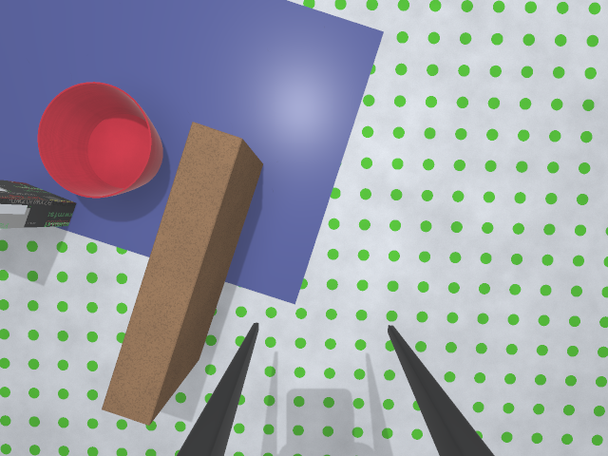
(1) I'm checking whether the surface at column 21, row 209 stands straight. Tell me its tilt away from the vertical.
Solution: Approximately 0°
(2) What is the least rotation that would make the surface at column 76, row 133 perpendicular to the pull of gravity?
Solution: Approximately 72°
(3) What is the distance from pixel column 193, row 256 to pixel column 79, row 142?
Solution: Approximately 7.6 in
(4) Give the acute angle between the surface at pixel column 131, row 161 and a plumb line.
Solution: Approximately 90°
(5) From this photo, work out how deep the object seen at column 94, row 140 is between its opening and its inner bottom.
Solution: Approximately 1.5 in
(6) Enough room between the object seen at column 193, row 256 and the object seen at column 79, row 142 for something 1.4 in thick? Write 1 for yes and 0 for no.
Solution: 1
